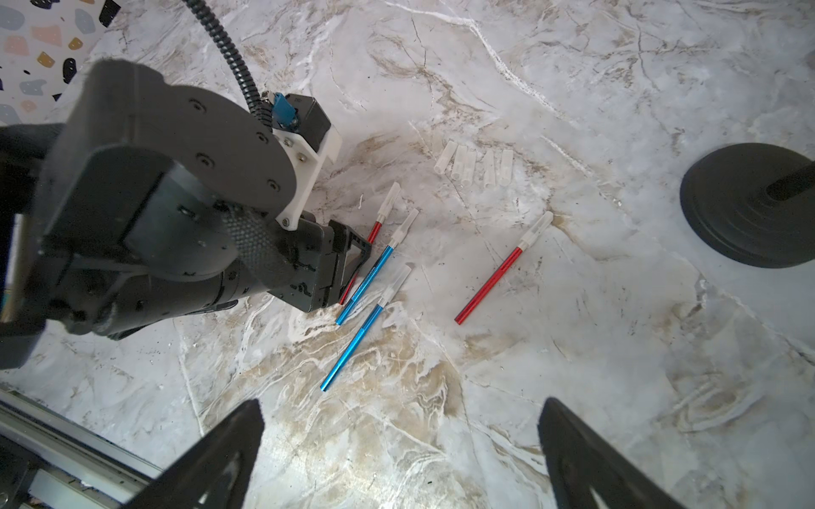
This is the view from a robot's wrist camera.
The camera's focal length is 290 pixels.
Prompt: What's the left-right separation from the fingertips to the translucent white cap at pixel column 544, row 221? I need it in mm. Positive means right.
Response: 143

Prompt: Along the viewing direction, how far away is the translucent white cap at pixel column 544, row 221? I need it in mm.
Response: 289

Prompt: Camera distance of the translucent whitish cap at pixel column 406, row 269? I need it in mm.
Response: 306

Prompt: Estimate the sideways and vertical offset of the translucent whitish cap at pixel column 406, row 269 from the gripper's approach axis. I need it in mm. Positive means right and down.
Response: 2, 63

